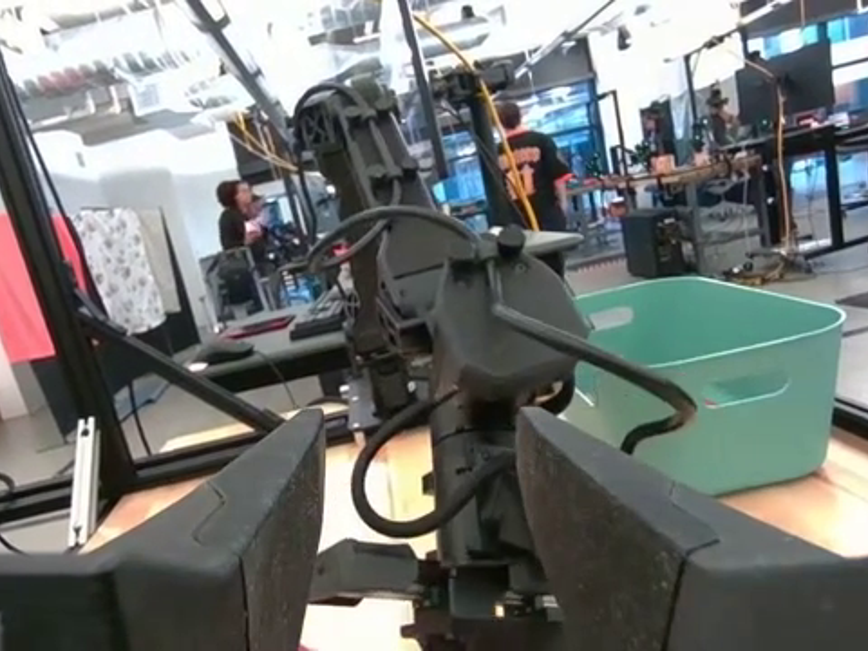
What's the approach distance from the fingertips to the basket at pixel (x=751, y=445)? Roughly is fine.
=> Around 10 in to go.
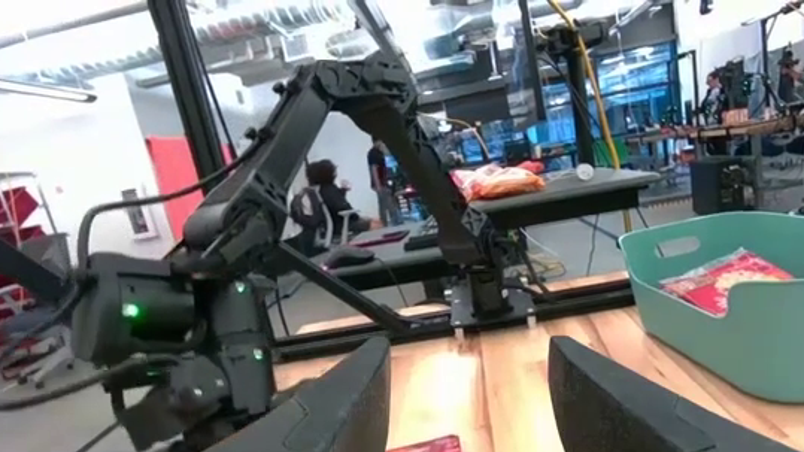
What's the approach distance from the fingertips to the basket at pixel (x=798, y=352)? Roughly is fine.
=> Around 10 in to go.
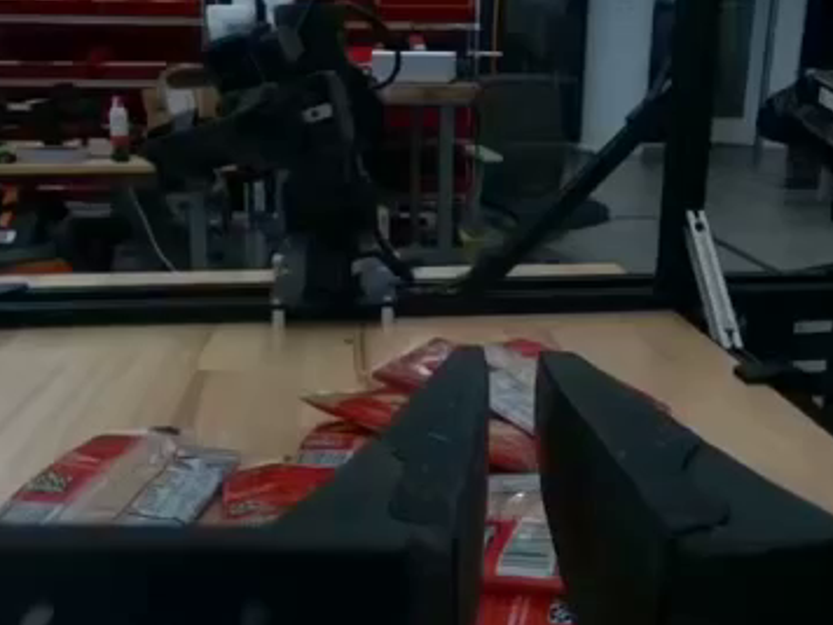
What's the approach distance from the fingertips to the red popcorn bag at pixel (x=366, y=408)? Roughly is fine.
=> Around 13 in to go.
